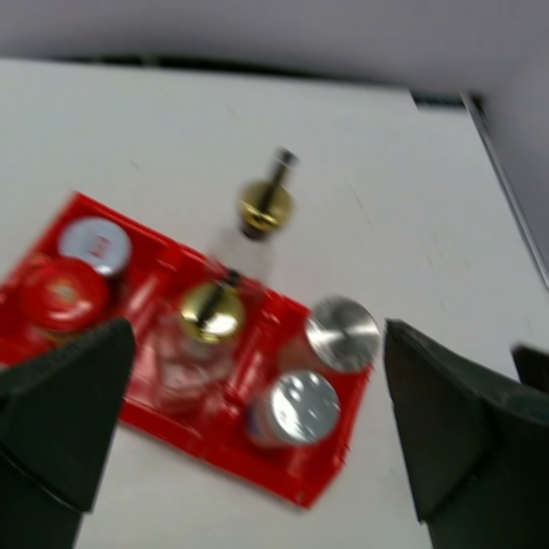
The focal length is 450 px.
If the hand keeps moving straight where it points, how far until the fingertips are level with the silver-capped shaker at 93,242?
0.215 metres forward.
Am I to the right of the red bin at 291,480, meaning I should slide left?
no
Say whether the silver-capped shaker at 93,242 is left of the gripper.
yes
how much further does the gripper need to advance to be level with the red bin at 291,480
That'd be 0.046 metres.
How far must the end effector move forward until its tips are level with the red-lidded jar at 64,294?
0.137 metres forward.
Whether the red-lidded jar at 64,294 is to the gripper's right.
no
